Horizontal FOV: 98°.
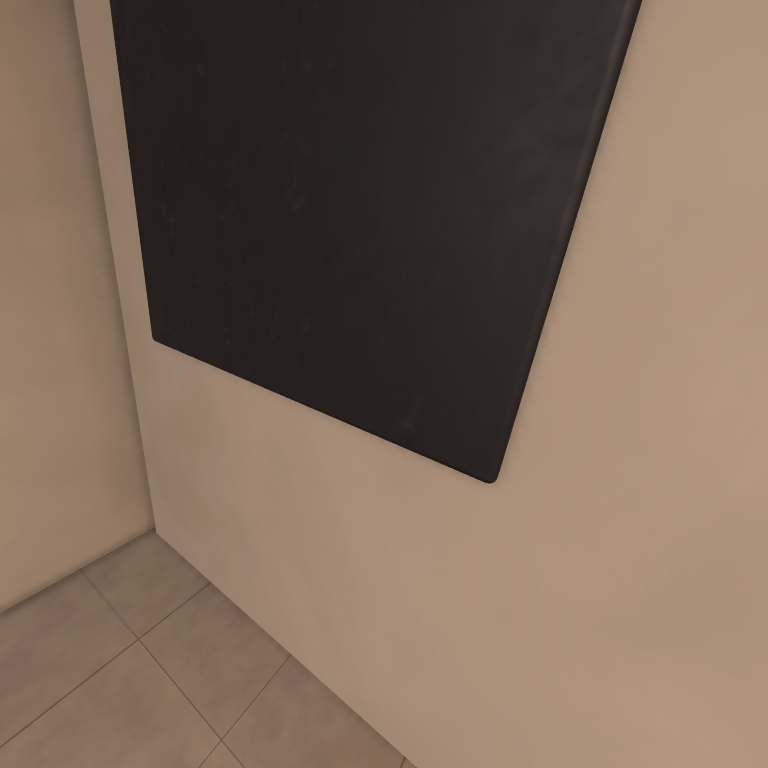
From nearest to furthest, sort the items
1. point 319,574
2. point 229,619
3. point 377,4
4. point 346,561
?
point 377,4 < point 346,561 < point 319,574 < point 229,619

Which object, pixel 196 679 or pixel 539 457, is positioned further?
pixel 196 679

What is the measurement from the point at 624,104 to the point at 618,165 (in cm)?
3.9

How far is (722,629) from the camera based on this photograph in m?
0.294

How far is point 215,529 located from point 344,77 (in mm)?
840

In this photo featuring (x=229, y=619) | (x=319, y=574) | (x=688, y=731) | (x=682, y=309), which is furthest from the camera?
(x=229, y=619)

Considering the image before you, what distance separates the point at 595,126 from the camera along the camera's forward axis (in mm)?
248

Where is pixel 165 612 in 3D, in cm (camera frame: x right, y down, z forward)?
(-71.5, 74.8, 108.9)

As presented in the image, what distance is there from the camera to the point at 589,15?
23.4 centimetres

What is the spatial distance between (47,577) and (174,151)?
1419 millimetres

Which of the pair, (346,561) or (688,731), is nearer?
(688,731)

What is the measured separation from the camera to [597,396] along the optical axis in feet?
0.981

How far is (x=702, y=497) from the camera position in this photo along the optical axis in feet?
0.911

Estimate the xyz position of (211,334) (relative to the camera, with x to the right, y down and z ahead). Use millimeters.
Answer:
(-291, -84, 562)

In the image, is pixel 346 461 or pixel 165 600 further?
pixel 165 600

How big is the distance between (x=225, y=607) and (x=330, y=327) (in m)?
1.183

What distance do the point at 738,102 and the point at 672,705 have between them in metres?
0.520

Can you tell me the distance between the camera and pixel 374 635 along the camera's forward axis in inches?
21.74

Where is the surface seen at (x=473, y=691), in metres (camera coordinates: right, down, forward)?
(0.126, 0.432, 0.468)

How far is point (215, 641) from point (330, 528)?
2.826 feet

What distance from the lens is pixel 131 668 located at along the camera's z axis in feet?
3.089

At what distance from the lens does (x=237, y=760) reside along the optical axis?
2.634ft

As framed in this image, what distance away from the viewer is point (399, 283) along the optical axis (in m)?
0.360
